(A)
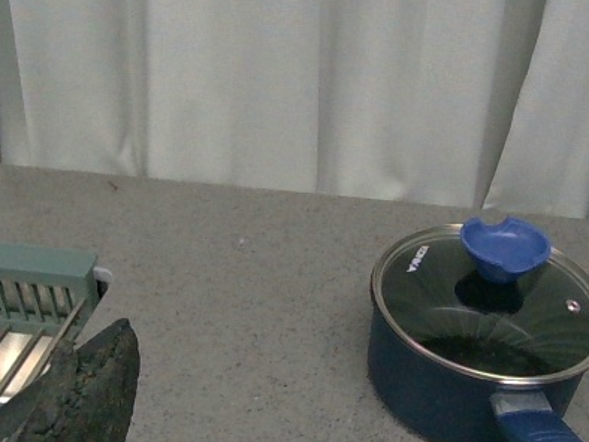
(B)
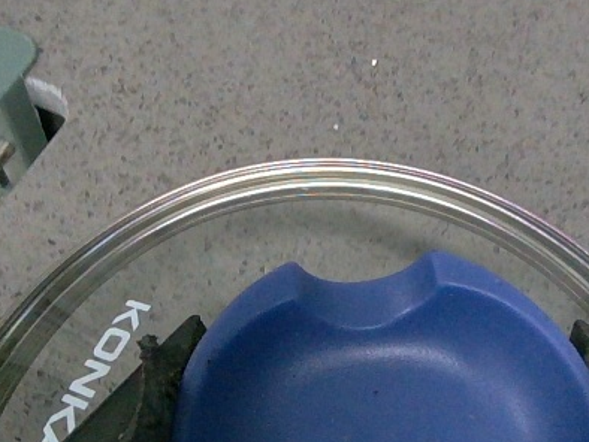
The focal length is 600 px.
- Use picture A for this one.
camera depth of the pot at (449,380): 14.6 in.
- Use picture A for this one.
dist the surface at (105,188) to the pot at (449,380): 19.2 in.
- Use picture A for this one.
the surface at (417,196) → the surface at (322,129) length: 5.5 in.
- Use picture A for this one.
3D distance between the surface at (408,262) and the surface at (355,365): 3.9 in.
